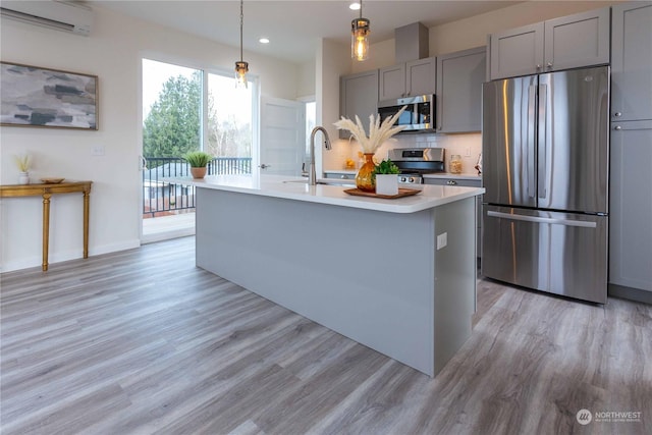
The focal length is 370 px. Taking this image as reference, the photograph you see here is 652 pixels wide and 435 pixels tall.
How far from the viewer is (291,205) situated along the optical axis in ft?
8.82

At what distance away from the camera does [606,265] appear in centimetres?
288

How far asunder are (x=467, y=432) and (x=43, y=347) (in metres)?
2.38

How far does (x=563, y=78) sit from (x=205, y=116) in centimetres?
445

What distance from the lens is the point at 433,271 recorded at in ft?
6.20

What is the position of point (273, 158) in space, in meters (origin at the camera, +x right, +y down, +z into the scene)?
(-0.88, -0.99, 6.19)

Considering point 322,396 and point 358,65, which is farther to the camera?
point 358,65

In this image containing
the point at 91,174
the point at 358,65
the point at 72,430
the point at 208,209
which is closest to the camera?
the point at 72,430

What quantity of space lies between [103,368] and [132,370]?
0.56 ft

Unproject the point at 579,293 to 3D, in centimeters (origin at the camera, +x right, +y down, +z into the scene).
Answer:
(203, 61, 297)

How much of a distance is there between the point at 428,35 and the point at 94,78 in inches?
159

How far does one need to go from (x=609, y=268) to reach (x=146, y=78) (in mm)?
5408

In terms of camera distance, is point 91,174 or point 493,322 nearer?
point 493,322

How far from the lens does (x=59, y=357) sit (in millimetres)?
2119

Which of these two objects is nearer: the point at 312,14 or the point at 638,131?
the point at 638,131

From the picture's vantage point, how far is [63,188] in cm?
389

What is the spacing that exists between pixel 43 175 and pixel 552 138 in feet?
16.2

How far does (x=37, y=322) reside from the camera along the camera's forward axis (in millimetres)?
2555

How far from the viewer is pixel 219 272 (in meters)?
3.56

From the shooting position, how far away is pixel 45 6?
11.8 feet

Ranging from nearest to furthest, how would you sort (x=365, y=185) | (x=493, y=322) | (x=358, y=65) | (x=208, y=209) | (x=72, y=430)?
(x=72, y=430), (x=365, y=185), (x=493, y=322), (x=208, y=209), (x=358, y=65)

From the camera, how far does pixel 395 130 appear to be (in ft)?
6.89

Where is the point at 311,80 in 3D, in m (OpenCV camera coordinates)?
(-0.26, -2.38, 6.43)
